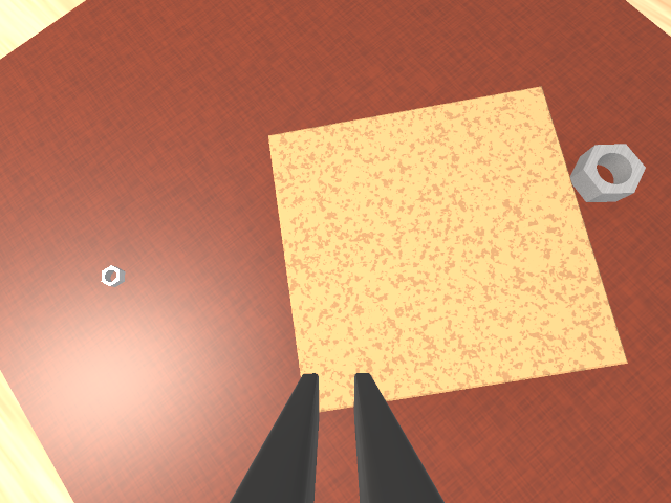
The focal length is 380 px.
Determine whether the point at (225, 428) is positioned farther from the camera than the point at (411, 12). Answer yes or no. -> No.
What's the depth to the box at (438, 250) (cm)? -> 14.6
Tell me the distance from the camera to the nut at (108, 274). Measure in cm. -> 20.2
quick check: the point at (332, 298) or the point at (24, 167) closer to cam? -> point at (332, 298)
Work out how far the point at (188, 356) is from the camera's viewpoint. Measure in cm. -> 19.3
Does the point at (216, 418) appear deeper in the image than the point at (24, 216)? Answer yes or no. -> No.
